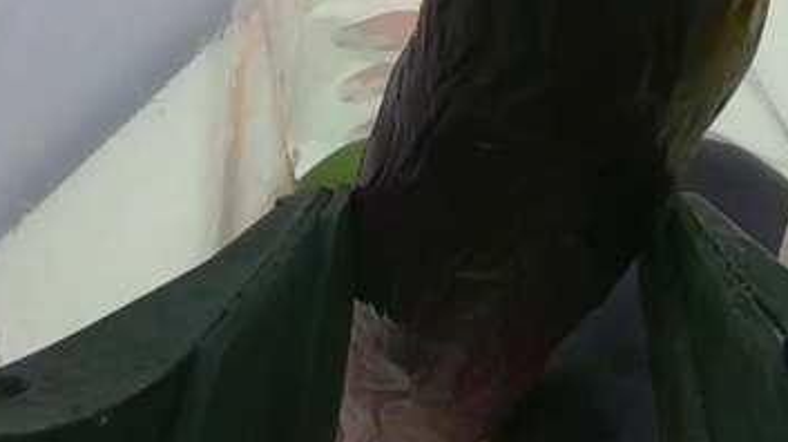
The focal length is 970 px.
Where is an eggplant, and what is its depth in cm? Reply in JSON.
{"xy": [570, 70], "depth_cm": 11.3}
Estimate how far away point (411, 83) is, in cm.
12.6
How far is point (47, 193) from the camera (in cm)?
59.4
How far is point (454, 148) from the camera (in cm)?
12.1
